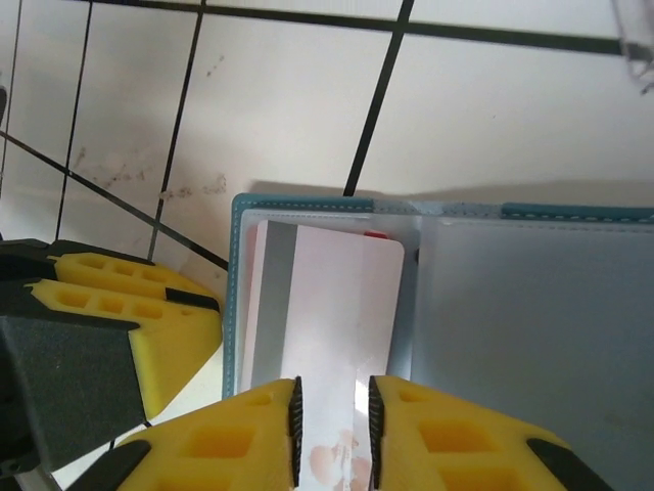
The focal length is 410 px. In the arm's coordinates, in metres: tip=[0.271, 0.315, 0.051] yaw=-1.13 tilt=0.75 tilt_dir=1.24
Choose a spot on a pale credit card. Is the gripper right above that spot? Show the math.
Pale credit card: at (337, 307)
Going straight down, the gripper lands at: (399, 365)
Gap right in the image ≈ -0.018 m
Gap up in the image ≈ 0.017 m
Image right, in the arm's axes = (cos(yaw), sin(yaw)) = (cos(-1.13), sin(-1.13)) = (0.427, -0.904)
Image up, in the arm's axes = (-sin(yaw), cos(yaw)) = (0.904, 0.427)
Move = gap right × image right + gap up × image up = -0.018 × (0.427, -0.904) + 0.017 × (0.904, 0.427) = (0.008, 0.024) m
Target = tip + move = (0.271, 0.315) + (0.008, 0.024) = (0.279, 0.339) m
Distance to move = √(0.008² + 0.024²) = 0.025 m
Lined up (within 0.02 m)? 0.025 ≥ 0.02, so no
